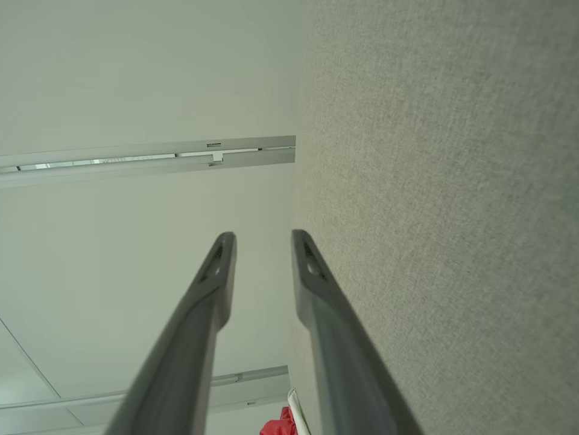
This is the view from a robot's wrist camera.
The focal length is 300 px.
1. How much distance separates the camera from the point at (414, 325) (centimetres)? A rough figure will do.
21 centimetres
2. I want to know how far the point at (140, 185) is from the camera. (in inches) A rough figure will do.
29 inches
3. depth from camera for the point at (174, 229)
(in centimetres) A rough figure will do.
82 centimetres
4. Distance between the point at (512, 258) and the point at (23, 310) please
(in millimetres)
1193 millimetres
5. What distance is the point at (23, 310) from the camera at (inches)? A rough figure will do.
32 inches
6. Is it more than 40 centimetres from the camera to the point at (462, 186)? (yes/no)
no
